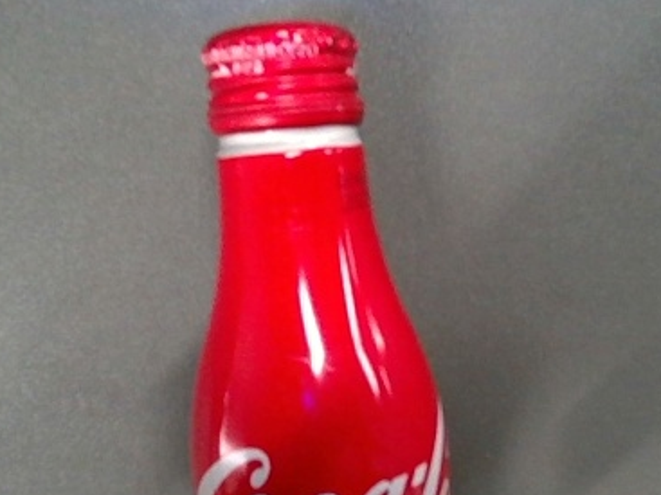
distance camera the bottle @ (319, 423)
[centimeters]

11.5 cm

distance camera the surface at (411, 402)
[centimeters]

12.2 cm

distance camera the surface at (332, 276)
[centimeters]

11.9 cm

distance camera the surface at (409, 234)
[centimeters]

15.7 cm

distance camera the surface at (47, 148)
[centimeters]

15.1 cm

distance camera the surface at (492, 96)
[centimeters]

15.5 cm

